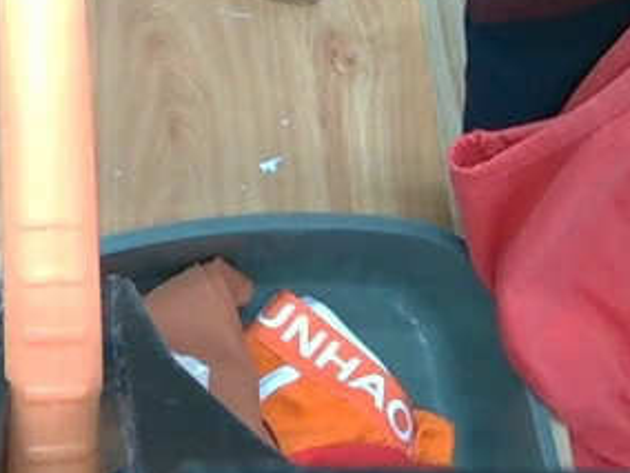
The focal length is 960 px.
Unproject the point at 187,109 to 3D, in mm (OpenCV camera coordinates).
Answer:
(-73, -71, 534)

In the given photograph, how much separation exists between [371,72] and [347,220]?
136 mm

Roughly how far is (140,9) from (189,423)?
482 mm

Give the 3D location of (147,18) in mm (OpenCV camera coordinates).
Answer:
(-97, -125, 539)

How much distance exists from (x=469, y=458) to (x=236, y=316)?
0.471ft

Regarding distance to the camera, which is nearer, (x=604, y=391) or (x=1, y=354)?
(x=1, y=354)

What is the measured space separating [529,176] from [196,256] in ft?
0.518

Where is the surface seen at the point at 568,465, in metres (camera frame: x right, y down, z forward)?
(0.117, 0.109, 0.501)

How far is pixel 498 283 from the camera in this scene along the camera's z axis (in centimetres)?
44.1

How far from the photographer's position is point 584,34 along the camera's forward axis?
39.1cm

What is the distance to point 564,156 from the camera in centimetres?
39.9

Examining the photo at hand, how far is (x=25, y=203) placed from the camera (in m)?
0.100

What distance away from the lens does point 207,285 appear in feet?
1.551

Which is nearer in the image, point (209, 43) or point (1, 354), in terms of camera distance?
point (1, 354)

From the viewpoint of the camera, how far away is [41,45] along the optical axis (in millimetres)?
103

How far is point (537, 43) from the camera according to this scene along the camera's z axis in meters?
0.400

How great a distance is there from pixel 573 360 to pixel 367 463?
0.356ft

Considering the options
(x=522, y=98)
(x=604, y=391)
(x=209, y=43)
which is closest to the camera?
(x=522, y=98)

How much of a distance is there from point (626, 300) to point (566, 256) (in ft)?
0.247

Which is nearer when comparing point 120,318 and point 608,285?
point 120,318

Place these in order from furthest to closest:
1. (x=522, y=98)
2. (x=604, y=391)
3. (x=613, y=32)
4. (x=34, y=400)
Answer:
(x=604, y=391) > (x=522, y=98) > (x=613, y=32) > (x=34, y=400)

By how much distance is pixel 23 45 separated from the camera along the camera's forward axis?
0.335 ft

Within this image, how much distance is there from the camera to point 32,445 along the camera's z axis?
0.315 ft
